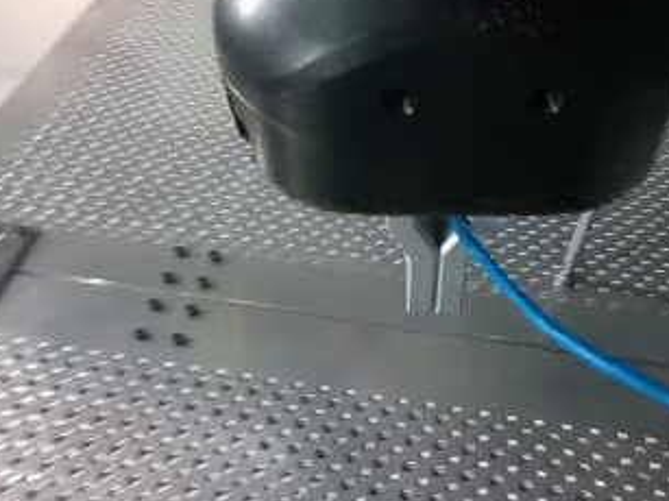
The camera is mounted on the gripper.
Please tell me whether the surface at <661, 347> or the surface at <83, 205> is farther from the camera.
the surface at <83, 205>

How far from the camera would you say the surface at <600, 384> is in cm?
49.5 centimetres

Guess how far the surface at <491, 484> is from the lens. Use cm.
44.7 centimetres

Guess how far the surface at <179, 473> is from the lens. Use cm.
45.3 centimetres

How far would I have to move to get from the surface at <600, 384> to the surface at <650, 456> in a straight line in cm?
6.3 centimetres

